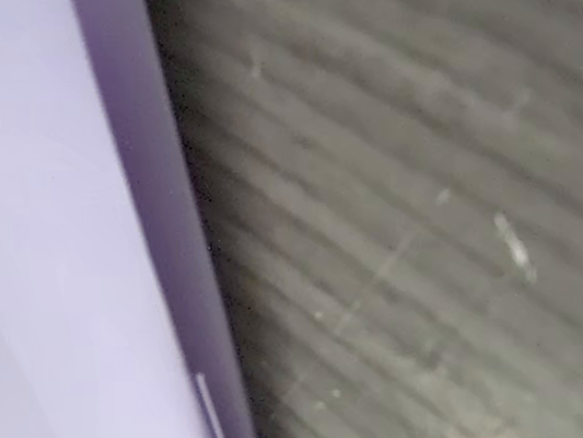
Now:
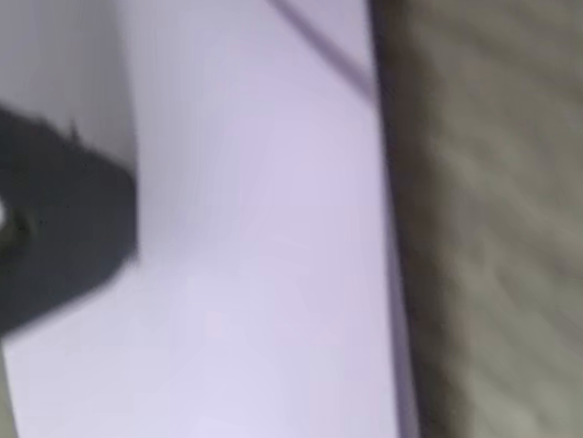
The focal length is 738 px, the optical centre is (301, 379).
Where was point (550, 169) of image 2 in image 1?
out of view
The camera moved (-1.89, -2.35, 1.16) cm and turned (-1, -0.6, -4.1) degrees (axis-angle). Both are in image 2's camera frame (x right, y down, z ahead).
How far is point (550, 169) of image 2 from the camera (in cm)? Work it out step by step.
In image 1: out of view, so can't triangulate
Depth by eye ≈ 6.1 cm
